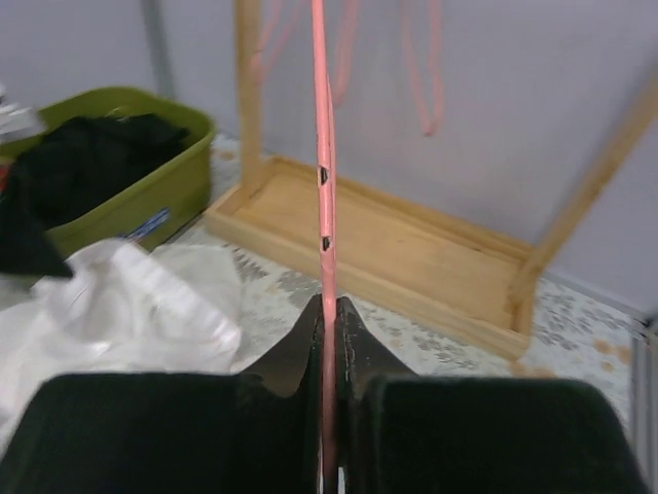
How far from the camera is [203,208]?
0.755 meters

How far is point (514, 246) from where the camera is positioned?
0.752 meters

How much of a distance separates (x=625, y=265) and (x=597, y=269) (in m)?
0.043

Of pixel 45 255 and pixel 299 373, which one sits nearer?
pixel 299 373

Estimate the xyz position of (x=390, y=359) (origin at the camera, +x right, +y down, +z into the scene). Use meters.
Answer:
(0.012, 0.023, 0.087)

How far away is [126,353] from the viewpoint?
0.465m

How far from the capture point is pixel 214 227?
71.5 cm

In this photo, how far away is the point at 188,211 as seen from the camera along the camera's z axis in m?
0.712

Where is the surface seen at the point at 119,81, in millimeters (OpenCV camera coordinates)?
(-480, -383, 898)

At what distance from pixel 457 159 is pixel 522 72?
0.183 metres

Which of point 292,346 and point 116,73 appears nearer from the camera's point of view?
point 292,346

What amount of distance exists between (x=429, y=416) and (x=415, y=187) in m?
0.832

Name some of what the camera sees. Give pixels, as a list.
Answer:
- bare pink hanger (325,207)

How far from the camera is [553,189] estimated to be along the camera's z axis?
69.6 cm

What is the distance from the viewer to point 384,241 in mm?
765

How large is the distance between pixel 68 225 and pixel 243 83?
318mm

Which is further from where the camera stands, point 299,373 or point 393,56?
point 393,56

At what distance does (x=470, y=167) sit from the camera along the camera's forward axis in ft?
2.451
